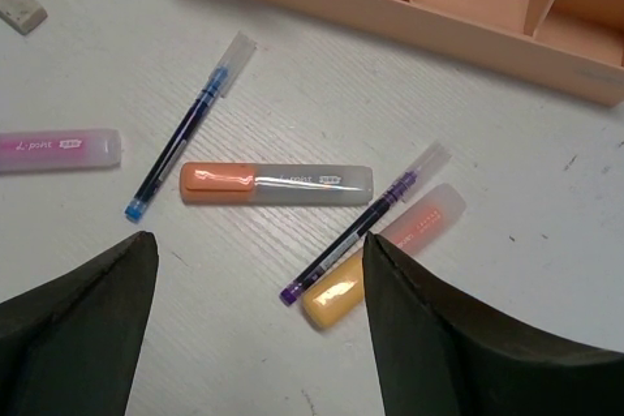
orange highlighter (x, y):
(276, 179)
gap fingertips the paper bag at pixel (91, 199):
Not found
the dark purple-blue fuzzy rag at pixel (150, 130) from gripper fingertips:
Dark purple-blue fuzzy rag not visible
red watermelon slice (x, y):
Not in the image
